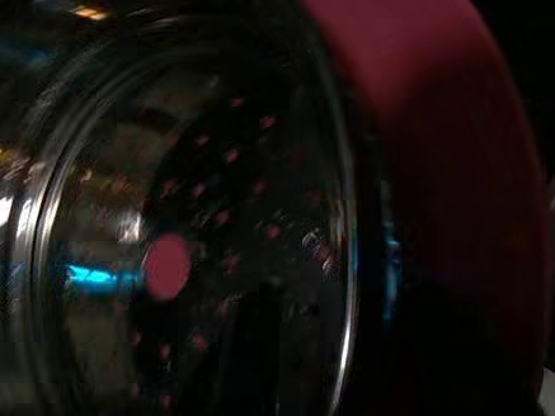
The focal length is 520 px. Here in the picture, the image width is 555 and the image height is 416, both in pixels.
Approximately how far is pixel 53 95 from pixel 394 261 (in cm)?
13.7

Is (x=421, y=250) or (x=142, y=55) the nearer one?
(x=421, y=250)

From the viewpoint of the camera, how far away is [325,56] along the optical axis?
9.2 centimetres

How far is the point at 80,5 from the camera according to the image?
0.520 ft

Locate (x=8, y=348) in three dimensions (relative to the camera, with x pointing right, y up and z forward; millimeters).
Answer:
(-99, -52, 192)

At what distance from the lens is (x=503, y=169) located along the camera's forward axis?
9.1 cm

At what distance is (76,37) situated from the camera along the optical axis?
166mm

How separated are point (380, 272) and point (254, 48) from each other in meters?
0.080

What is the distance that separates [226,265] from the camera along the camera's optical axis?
0.152 metres

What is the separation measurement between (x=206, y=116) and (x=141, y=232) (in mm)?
47

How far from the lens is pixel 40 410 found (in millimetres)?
188

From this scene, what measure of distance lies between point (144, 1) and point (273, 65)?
45 mm

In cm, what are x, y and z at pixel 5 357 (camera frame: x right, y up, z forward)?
(-9.9, -5.5, 19.1)

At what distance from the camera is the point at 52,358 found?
0.192 m

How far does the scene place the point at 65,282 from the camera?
18.8 centimetres

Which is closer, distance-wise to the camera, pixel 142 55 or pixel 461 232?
pixel 461 232

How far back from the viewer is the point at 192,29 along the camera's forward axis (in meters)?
0.152

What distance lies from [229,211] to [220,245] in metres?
0.011

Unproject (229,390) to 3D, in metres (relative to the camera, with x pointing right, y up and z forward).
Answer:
(-0.007, -0.028, 0.077)

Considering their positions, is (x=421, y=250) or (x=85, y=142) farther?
(x=85, y=142)

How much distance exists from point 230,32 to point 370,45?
6.2 cm
